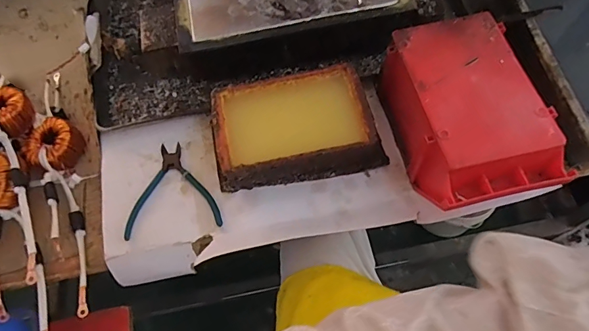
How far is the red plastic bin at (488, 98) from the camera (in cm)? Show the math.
Edge pixels: (438, 21), (496, 198)
True size ≈ 23.5 cm
Size in pixels = √((496 − 438)² + (198 − 21)²) = 186 px
Focal length ≈ 430 px
Depth = focal length × true size / size in pixels = 430 × 23.5 / 186 = 54.3 cm
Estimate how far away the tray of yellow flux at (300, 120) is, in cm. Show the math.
Edge pixels: (215, 145), (372, 113)
True size ≈ 21.8 cm
Size in pixels = √((372 − 215)² + (145 − 113)²) = 160 px
Depth = focal length × true size / size in pixels = 430 × 21.8 / 160 = 58.6 cm
